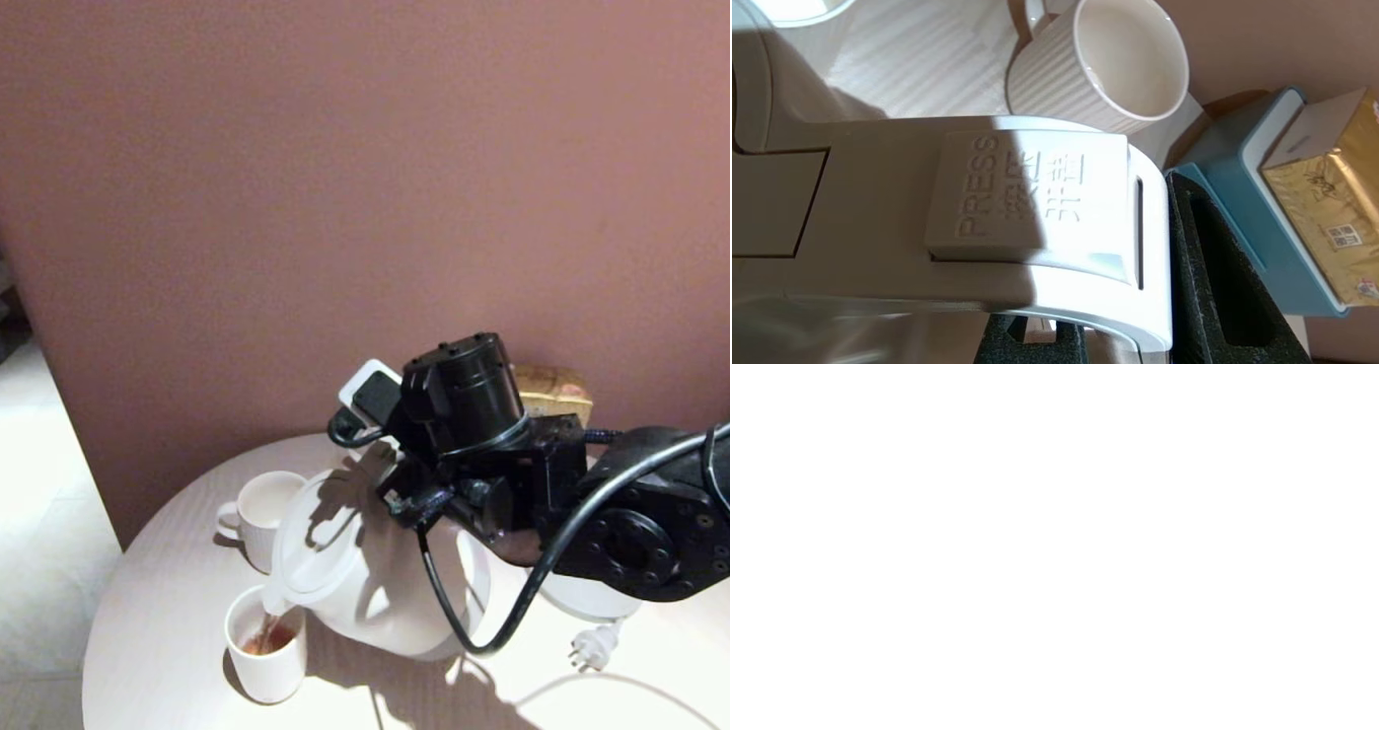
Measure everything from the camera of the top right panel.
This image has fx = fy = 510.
distance the gold packet at (1349, 197) and pixel (974, 39)
Answer: 28.6 cm.
Pixel (1274, 58) or the gold packet at (1349, 197): which one is nearer the camera?
Answer: The gold packet at (1349, 197).
Pixel (846, 24) and pixel (1217, 15): distance?
Answer: 28.2 cm.
At what distance from the camera does pixel (1325, 42) appear?
Answer: 37.9 cm.
Could you figure out which of pixel (846, 24) and pixel (920, 16) is farther away?
Answer: Pixel (920, 16).
Work out how far pixel (974, 39) is from the camera's viewpoint.
Answer: 37.9 cm.
